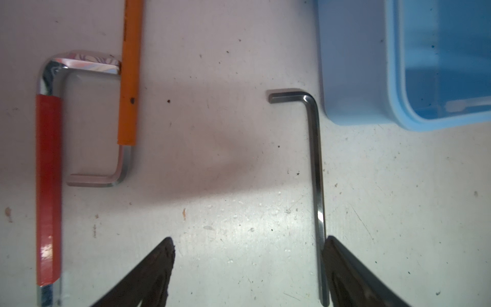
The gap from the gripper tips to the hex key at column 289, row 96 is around 4.6 in.
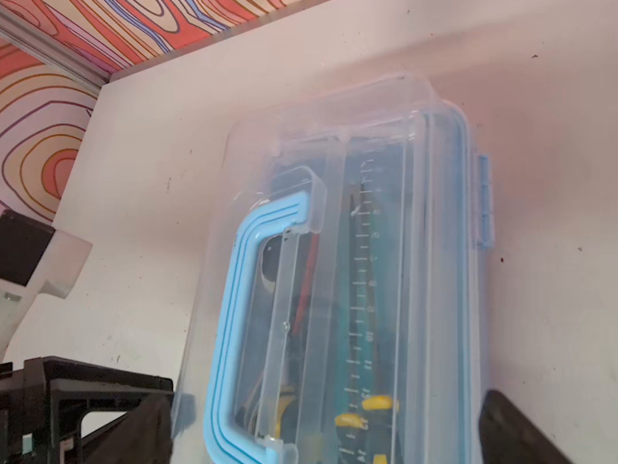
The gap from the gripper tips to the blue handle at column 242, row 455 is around 5.3 in.
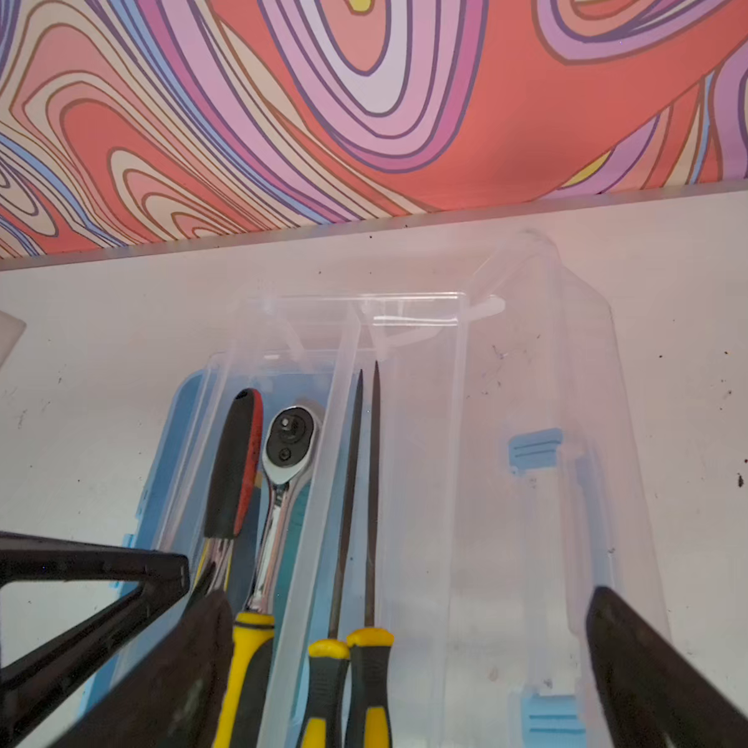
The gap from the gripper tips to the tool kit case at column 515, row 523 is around 9.2 in.
